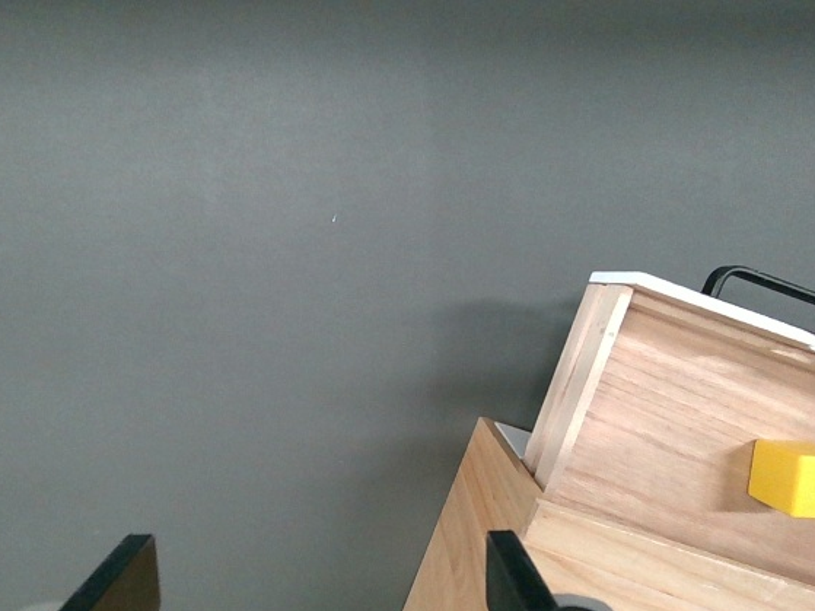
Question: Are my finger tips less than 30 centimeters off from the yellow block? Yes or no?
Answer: no

